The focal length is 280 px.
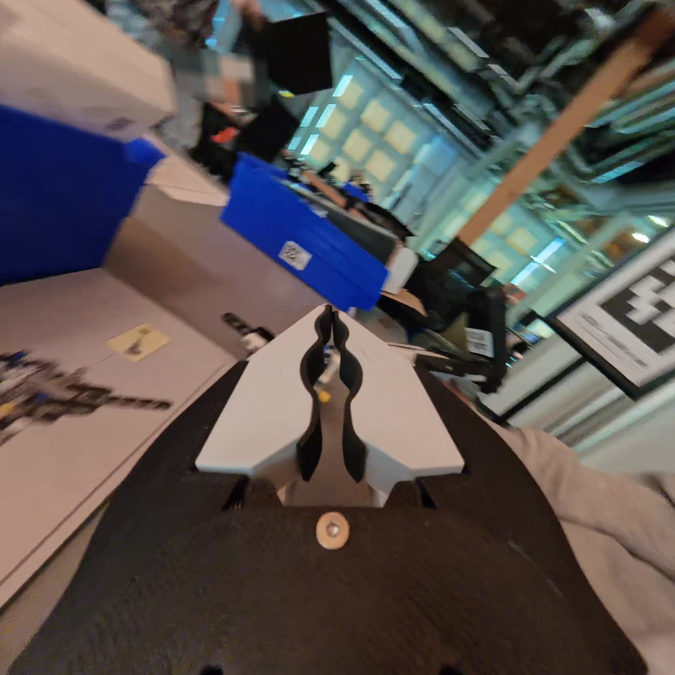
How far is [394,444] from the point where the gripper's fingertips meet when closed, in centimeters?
9.3

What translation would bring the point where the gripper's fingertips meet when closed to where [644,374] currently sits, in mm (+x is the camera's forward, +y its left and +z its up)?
(431, -633, -90)

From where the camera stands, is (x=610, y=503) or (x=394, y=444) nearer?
(x=394, y=444)

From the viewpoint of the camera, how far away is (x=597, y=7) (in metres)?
1.887

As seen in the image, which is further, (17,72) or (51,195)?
(51,195)

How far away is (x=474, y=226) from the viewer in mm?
2581

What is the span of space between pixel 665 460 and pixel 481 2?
4.635 meters

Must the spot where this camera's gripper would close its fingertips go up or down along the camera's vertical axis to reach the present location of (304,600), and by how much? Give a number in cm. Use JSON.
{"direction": "down", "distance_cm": 5.4}

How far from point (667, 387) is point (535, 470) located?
113.92 inches

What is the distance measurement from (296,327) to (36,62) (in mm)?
143

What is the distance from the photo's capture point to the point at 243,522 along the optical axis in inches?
2.01

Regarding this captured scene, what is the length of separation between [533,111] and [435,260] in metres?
2.412

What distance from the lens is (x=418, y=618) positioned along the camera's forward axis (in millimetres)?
41

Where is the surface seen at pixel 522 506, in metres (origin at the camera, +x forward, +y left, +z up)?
(0.058, -0.038, -0.034)

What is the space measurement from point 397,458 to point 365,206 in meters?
1.755

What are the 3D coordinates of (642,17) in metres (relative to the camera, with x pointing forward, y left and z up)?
(2.006, -2.161, 2.268)

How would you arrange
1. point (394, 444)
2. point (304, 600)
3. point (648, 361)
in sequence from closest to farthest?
point (304, 600) → point (394, 444) → point (648, 361)

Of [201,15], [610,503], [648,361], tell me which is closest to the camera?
[610,503]

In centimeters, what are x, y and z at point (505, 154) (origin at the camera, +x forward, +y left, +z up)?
(394.4, -233.8, 255.3)

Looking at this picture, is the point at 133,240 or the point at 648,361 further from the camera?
the point at 648,361

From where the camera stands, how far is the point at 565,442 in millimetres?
2435

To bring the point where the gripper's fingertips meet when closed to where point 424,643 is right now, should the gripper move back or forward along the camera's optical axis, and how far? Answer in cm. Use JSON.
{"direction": "back", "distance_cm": 11.4}

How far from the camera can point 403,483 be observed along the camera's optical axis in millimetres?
62

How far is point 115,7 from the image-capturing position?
1.461 meters

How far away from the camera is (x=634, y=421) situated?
7.087ft

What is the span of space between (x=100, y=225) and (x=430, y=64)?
223.75 inches

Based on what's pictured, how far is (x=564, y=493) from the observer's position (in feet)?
0.879
